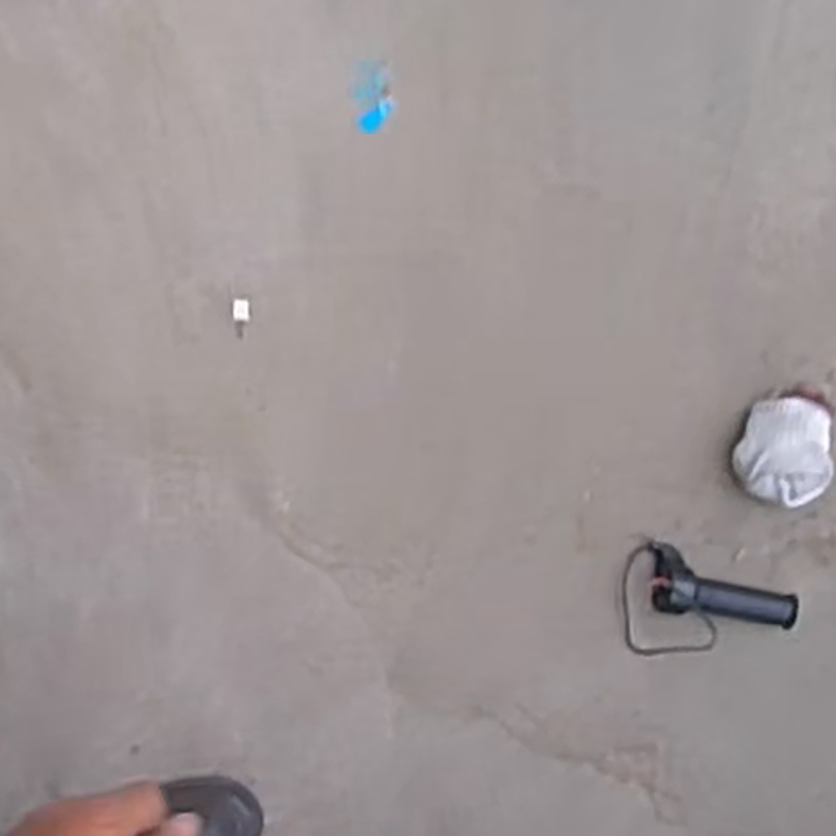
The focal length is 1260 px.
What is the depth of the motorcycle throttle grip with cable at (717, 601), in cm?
120.3
